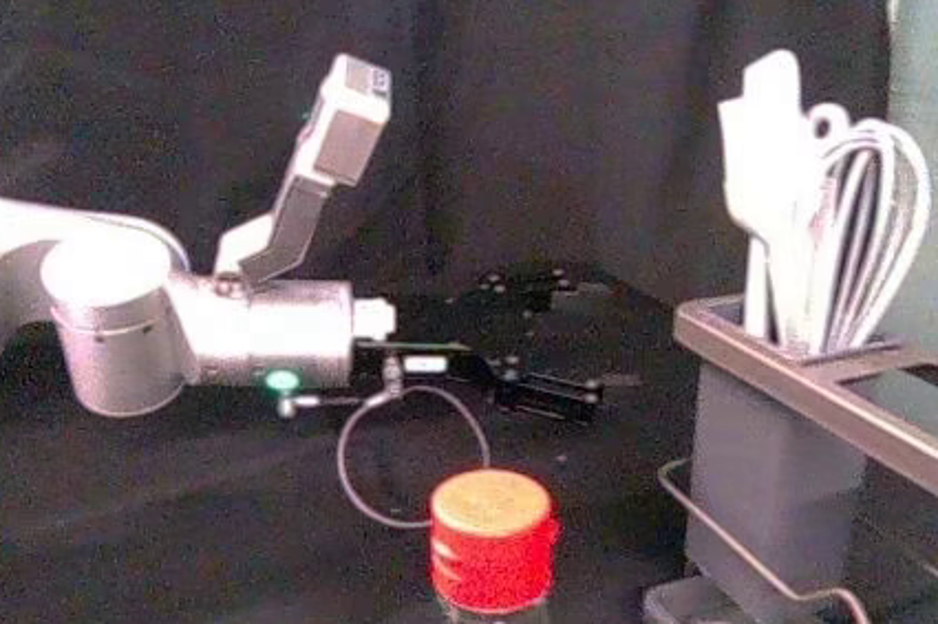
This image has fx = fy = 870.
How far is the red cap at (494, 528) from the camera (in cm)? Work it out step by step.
Actual size ~ 3.5 cm
Opposite edges: (494, 470), (494, 611)
Size in the image = 611 - 470 = 141 px
Distance from the camera = focal length * actual size / size in the image = 870 * 3.5 / 141 = 21.6 cm
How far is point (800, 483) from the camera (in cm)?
33.5
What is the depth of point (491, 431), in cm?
60.5
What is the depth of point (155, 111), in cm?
78.9
